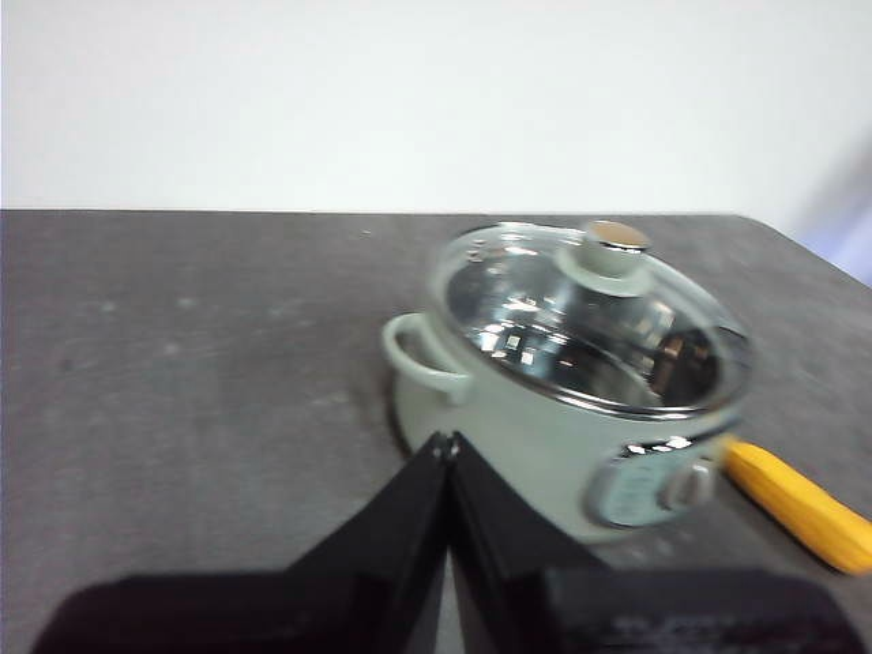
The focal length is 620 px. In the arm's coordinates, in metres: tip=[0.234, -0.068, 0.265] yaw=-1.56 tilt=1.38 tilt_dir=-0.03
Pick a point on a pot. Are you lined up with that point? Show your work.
Pot: pixel (574, 397)
Going straight down, the gripper lands: below the picture
Error right in the picture ≈ 0.096 m
Error up in the picture ≈ 0.181 m
Picture right, in the arm's axes = (cos(yaw), sin(yaw)) = (cos(-1.56), sin(-1.56)) = (0.011, -1.000)
Picture up, in the arm's axes = (-sin(yaw), cos(yaw)) = (1.000, 0.011)
Move = error right × picture right + error up × picture up = 0.096 × (0.011, -1.000) + 0.181 × (1.000, 0.011) = (0.182, -0.094) m
New position = tip + move = (0.234, -0.068) + (0.182, -0.094) = (0.416, -0.162) m
Length of the move = √(0.182² + (-0.094)²) = 0.205 m
Lined up (within 0.02 m)? 0.205 ≥ 0.02, so no
